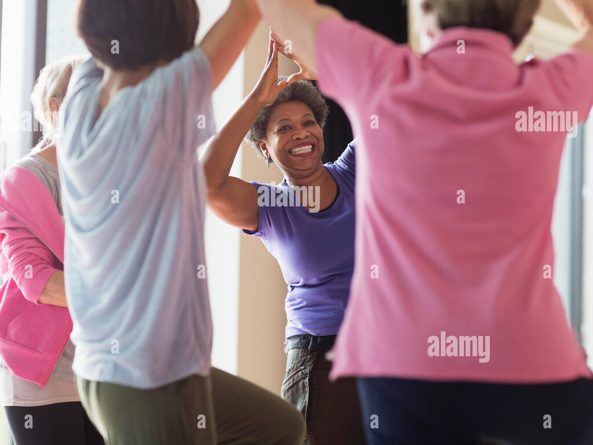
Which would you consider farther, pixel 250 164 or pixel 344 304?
pixel 250 164

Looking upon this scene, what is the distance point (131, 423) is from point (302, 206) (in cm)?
109

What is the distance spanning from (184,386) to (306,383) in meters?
0.88

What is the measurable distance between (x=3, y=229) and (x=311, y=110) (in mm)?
1094

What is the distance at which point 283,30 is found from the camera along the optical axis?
1275 millimetres

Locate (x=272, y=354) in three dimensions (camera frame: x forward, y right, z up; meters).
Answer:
(3.53, -0.12, -0.67)

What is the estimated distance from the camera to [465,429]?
115 centimetres

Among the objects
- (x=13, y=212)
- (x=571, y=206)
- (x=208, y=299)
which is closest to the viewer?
(x=208, y=299)

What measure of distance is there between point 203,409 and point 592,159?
5.85 meters

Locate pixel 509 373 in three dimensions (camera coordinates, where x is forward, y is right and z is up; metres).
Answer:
(1.13, 0.35, -0.24)

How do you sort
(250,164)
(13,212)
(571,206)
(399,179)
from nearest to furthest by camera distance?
(399,179)
(13,212)
(250,164)
(571,206)

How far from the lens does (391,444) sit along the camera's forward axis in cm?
119

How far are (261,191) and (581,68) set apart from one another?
1173 millimetres

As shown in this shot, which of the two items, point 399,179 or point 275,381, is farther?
point 275,381

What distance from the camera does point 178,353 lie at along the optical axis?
4.22 ft

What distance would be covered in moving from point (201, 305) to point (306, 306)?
850 millimetres

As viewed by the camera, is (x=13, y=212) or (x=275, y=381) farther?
(x=275, y=381)

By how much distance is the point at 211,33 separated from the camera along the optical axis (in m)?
1.36

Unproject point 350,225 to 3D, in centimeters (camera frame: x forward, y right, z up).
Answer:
(217, 17, -1)

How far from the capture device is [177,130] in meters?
1.29

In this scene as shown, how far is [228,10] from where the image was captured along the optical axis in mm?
1411

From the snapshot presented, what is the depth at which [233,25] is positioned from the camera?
138cm

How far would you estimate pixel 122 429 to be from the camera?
126cm
